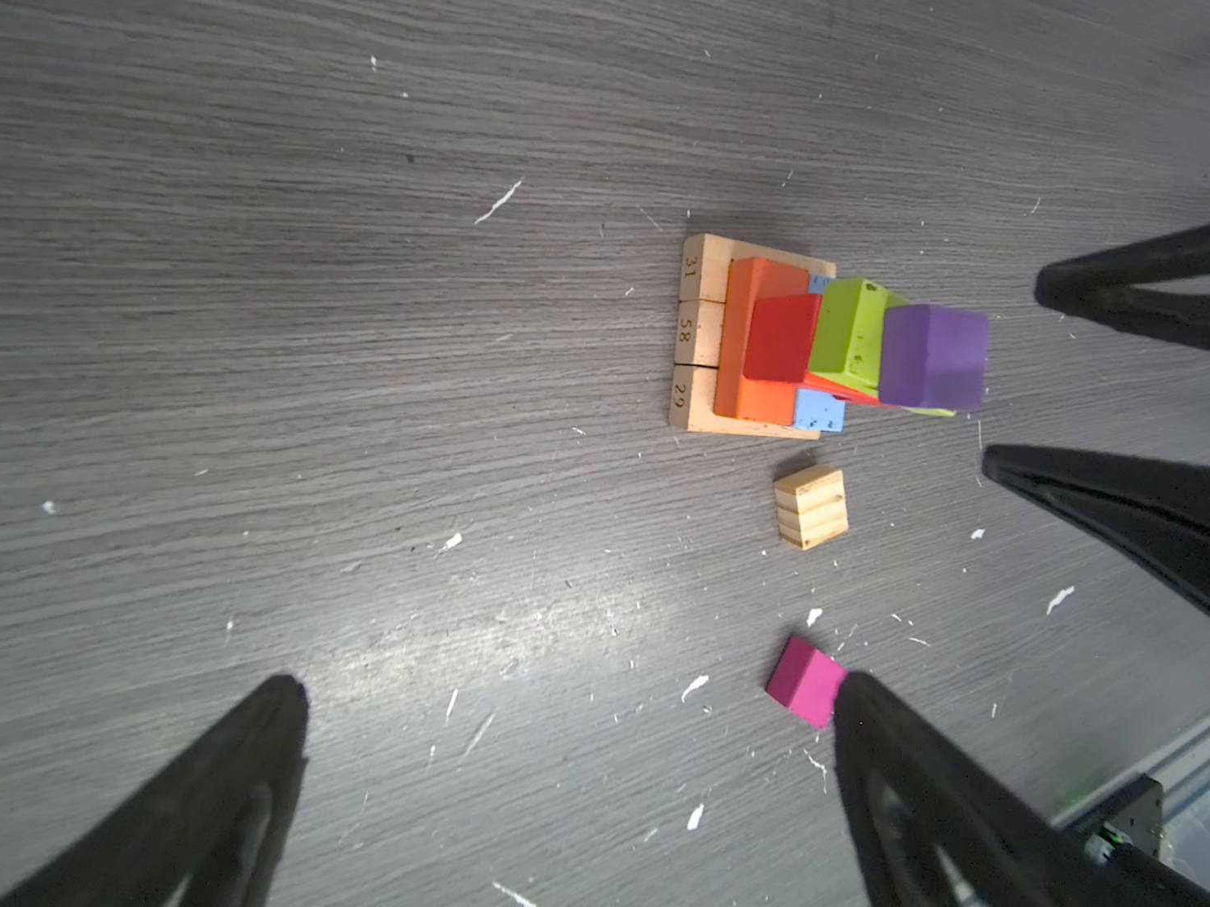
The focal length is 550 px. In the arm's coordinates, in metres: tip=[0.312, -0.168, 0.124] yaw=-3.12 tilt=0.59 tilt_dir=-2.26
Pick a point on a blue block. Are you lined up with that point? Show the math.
Blue block: at (818, 416)
Going straight down, the gripper lands at: (427, 541)
Gap right in the picture ≈ 0.157 m
Gap up in the picture ≈ 0.040 m
Picture right, in the arm's axes = (cos(yaw), sin(yaw)) = (cos(-3.12), sin(-3.12)) = (-1.000, -0.022)
Picture up, in the arm's axes = (-sin(yaw), cos(yaw)) = (0.022, -1.000)
Move = gap right · picture right + gap up · picture up = 0.157 · (-1.000, -0.022) + 0.040 · (0.022, -1.000) = (-0.156, -0.043) m
New position = tip + move = (0.312, -0.168) + (-0.156, -0.043) = (0.156, -0.211) m
Distance to move = √((-0.156)² + (-0.043)²) = 0.162 m
Lined up (within 0.02 m)? 0.162 ≥ 0.02, so no
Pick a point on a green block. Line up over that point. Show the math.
Green block: at (845, 351)
Going straight down, the gripper lands at: (427, 541)
Gap right in the picture ≈ 0.116 m
Gap up in the picture ≈ 0.062 m
Picture right, in the arm's axes = (cos(yaw), sin(yaw)) = (cos(-3.12), sin(-3.12)) = (-1.000, -0.022)
Picture up, in the arm's axes = (-sin(yaw), cos(yaw)) = (0.022, -1.000)
Move = gap right · picture right + gap up · picture up = 0.116 · (-1.000, -0.022) + 0.062 · (0.022, -1.000) = (-0.115, -0.065) m
New position = tip + move = (0.312, -0.168) + (-0.115, -0.065) = (0.197, -0.233) m
Distance to move = √((-0.115)² + (-0.065)²) = 0.132 m
Lined up before moving (within 0.02 m)? 0.132 ≥ 0.02, so no
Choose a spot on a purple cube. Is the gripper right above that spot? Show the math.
Purple cube: at (932, 338)
Going straight down, the gripper lands at: (427, 541)
Gap right in the picture ≈ 0.134 m
Gap up in the picture ≈ 0.065 m
Picture right, in the arm's axes = (cos(yaw), sin(yaw)) = (cos(-3.12), sin(-3.12)) = (-1.000, -0.022)
Picture up, in the arm's axes = (-sin(yaw), cos(yaw)) = (0.022, -1.000)
Move = gap right · picture right + gap up · picture up = 0.134 · (-1.000, -0.022) + 0.065 · (0.022, -1.000) = (-0.133, -0.068) m
New position = tip + move = (0.312, -0.168) + (-0.133, -0.068) = (0.179, -0.236) m
Distance to move = √((-0.133)² + (-0.068)²) = 0.149 m
Lined up (within 0.02 m)? 0.149 ≥ 0.02, so no
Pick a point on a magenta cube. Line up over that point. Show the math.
Magenta cube: at (807, 677)
Going straight down, the gripper lands at: (427, 541)
Gap right in the picture ≈ 0.174 m
Gap up in the picture ≈ -0.078 m
Picture right, in the arm's axes = (cos(yaw), sin(yaw)) = (cos(-3.12), sin(-3.12)) = (-1.000, -0.022)
Picture up, in the arm's axes = (-sin(yaw), cos(yaw)) = (0.022, -1.000)
Move = gap right · picture right + gap up · picture up = 0.174 · (-1.000, -0.022) + (-0.078) · (0.022, -1.000) = (-0.176, 0.074) m
New position = tip + move = (0.312, -0.168) + (-0.176, 0.074) = (0.136, -0.094) m
Distance to move = √((-0.176)² + 0.074²) = 0.191 m
Lined up before moving (within 0.02 m)? 0.191 ≥ 0.02, so no
